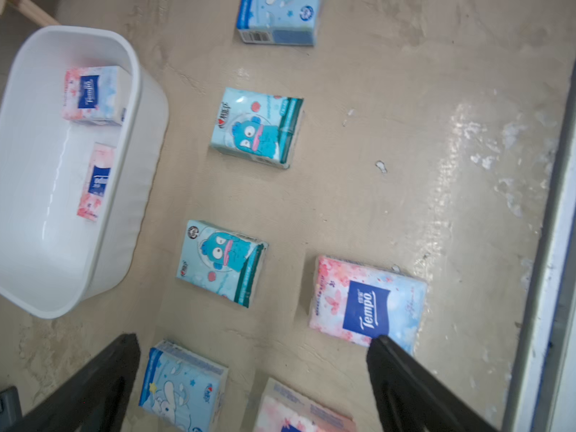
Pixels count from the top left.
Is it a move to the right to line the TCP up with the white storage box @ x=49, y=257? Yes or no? No.
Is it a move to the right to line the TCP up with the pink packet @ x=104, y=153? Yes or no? No.
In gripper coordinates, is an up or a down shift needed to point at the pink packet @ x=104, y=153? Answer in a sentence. In the gripper's frame, the vertical direction toward the pink packet @ x=104, y=153 is up.
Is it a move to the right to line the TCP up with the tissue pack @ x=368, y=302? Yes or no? Yes.
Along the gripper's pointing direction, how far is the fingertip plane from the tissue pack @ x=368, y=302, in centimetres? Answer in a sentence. The approach-axis offset between the TCP and the tissue pack @ x=368, y=302 is 6.1 centimetres.
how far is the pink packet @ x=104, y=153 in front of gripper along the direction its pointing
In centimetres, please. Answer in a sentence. Along the tool axis, the pink packet @ x=104, y=153 sits beyond the tool tip by 16.9 centimetres.
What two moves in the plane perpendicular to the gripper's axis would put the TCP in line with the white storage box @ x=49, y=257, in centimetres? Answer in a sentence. The sideways and vertical offset from the gripper's axis to the white storage box @ x=49, y=257 is 23.7 centimetres left and 8.4 centimetres down.
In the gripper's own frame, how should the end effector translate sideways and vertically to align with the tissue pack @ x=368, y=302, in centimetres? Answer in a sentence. The sideways and vertical offset from the gripper's axis to the tissue pack @ x=368, y=302 is 7.9 centimetres right and 4.3 centimetres down.
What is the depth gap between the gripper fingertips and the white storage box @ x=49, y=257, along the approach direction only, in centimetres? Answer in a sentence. In the gripper's forward direction, the gap from the tips to the white storage box @ x=49, y=257 measures 16.3 centimetres.
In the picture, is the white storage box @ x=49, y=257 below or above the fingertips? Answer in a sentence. The white storage box @ x=49, y=257 appears above the fingertips in the picture.
